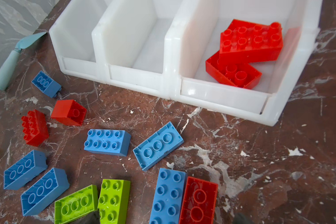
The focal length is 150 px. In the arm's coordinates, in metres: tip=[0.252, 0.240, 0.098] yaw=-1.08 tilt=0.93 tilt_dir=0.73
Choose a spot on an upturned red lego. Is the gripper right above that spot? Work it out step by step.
Upturned red lego: at (196, 216)
Going straight down, the gripper lands at: (183, 213)
Error right in the image ≈ 0.014 m
Error up in the image ≈ -0.002 m
Image right, in the arm's axes = (cos(yaw), sin(yaw)) = (cos(-1.08), sin(-1.08)) = (0.471, -0.882)
Image up, in the arm's axes = (-sin(yaw), cos(yaw)) = (0.882, 0.471)
Move = error right × image right + error up × image up = 0.014 × (0.471, -0.882) + (-0.002) × (0.882, 0.471) = (0.005, -0.013) m
Target = tip + move = (0.252, 0.240) + (0.005, -0.013) = (0.257, 0.227) m
Length of the move = √(0.005² + (-0.013)²) = 0.014 m
Lined up (within 0.02 m)? 0.014 < 0.02, so yes
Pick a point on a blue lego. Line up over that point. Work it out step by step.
Blue lego: at (168, 201)
Going straight down, the gripper lands at: (183, 213)
Error right in the image ≈ -0.017 m
Error up in the image ≈ 0.011 m
Image right, in the arm's axes = (cos(yaw), sin(yaw)) = (cos(-1.08), sin(-1.08)) = (0.471, -0.882)
Image up, in the arm's axes = (-sin(yaw), cos(yaw)) = (0.882, 0.471)
Move = error right × image right + error up × image up = -0.017 × (0.471, -0.882) + 0.011 × (0.882, 0.471) = (0.002, 0.020) m
Target = tip + move = (0.252, 0.240) + (0.002, 0.020) = (0.254, 0.260) m
Length of the move = √(0.002² + 0.020²) = 0.02010 m
Lined up before the move (within 0.02 m)? 0.02010 ≥ 0.02, so no
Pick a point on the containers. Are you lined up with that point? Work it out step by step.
Containers: at (222, 97)
Going straight down, the gripper lands at: (183, 213)
Error right in the image ≈ 0.055 m
Error up in the image ≈ 0.109 m
Image right, in the arm's axes = (cos(yaw), sin(yaw)) = (cos(-1.08), sin(-1.08)) = (0.471, -0.882)
Image up, in the arm's axes = (-sin(yaw), cos(yaw)) = (0.882, 0.471)
Move = error right × image right + error up × image up = 0.055 × (0.471, -0.882) + 0.109 × (0.882, 0.471) = (0.122, 0.003) m
Target = tip + move = (0.252, 0.240) + (0.122, 0.003) = (0.374, 0.243) m
Length of the move = √(0.122² + 0.003²) = 0.122 m
Lined up (within 0.02 m)? 0.122 ≥ 0.02, so no
